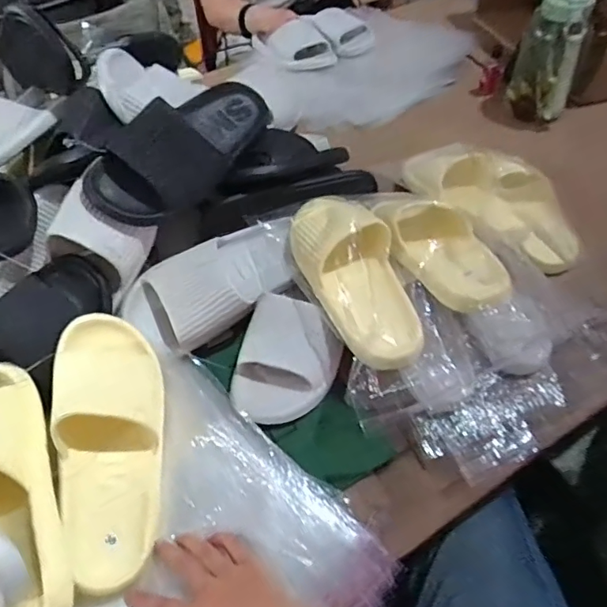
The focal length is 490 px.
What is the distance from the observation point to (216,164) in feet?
2.020

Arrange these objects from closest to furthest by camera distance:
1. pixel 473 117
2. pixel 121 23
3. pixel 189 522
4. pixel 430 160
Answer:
pixel 189 522
pixel 430 160
pixel 473 117
pixel 121 23

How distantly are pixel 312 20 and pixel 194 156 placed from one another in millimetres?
512

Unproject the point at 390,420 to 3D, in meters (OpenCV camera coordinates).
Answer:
(0.084, 0.113, 0.472)

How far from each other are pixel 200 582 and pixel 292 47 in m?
0.905

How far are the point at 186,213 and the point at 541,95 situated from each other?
61.1 cm

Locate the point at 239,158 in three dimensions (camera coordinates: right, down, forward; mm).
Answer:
(-82, -188, 635)

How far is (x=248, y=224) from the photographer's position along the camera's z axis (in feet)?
2.095

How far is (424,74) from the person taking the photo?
927mm

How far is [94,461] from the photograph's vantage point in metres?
0.483

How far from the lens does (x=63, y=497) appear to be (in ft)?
1.500

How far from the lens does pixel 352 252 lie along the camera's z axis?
0.547m

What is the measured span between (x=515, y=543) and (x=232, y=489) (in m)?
0.326

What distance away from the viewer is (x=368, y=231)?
559mm

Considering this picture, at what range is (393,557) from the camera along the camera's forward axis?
476 mm

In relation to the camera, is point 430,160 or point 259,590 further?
point 430,160

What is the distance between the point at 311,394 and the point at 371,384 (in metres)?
0.105

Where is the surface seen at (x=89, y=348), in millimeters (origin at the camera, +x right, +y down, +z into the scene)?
(-224, 47, 514)

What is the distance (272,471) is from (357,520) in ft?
0.320

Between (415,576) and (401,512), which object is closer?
(401,512)

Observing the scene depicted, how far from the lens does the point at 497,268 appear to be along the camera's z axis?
53.4 cm

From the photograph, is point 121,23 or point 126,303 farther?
point 121,23

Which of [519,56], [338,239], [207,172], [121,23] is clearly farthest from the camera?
[121,23]
